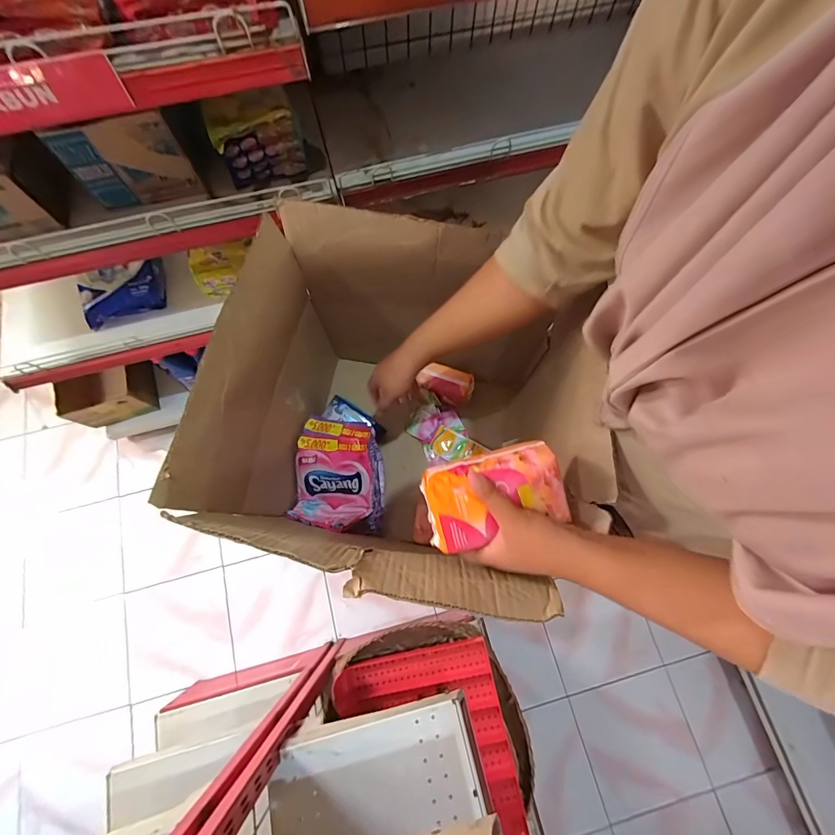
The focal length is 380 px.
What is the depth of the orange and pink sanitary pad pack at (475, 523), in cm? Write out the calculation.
Edges: (427, 518), (562, 479)
Real size ≈ 14.0 cm
Size in the image = √((562 − 427)² + (518 − 479)²) = 141 px
Distance = focal length × real size / size in the image = 380 × 14.0 / 141 = 37.7 cm
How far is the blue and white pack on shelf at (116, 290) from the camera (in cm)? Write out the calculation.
Edges: (81, 304), (166, 282)
Real size ≈ 20.4 cm
Size in the image = √((166 − 81)² + (304 − 282)²) = 88 px
Distance = focal length × real size / size in the image = 380 × 20.4 / 88 = 88.1 cm
